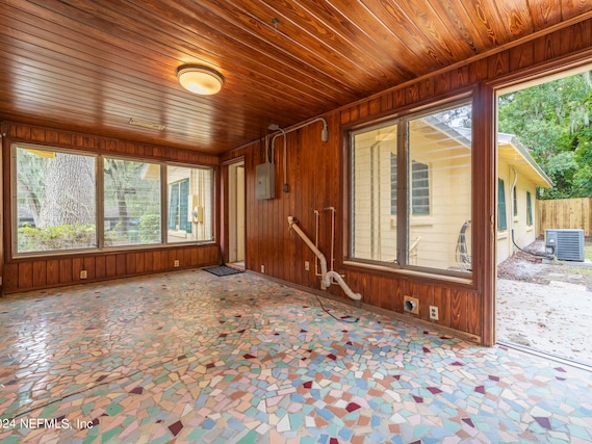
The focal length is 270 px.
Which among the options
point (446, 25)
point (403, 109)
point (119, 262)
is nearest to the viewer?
point (446, 25)

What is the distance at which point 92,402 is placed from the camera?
1.63 m

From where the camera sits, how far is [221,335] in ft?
8.17

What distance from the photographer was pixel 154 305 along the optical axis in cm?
338

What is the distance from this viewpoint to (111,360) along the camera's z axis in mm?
2104

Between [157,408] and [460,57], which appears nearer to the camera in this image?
[157,408]

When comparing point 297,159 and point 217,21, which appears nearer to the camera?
point 217,21

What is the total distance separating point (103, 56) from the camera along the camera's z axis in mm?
2364

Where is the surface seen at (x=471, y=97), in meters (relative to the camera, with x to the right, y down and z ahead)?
(1.53, -1.08, 2.27)

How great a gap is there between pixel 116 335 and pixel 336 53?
311 centimetres

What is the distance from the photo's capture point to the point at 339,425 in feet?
4.54

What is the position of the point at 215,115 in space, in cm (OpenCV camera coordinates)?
(-106, -142, 371)

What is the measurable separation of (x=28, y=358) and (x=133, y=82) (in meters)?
2.53

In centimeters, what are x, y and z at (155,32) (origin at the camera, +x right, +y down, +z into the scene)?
(-101, -138, 204)

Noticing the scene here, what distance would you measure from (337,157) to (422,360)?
2.35m

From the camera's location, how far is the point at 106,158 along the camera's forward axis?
4.79 metres

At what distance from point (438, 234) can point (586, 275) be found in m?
4.02

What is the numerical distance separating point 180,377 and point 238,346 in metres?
0.51

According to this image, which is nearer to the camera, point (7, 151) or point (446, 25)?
point (446, 25)

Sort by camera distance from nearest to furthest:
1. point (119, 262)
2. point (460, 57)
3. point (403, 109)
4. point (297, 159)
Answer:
point (460, 57) < point (403, 109) < point (297, 159) < point (119, 262)

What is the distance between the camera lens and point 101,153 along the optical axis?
15.4ft

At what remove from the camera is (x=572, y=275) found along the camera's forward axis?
4.48 metres

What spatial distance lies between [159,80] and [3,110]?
2470mm
